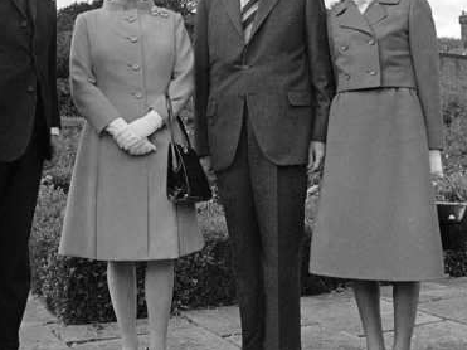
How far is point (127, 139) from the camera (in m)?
2.96
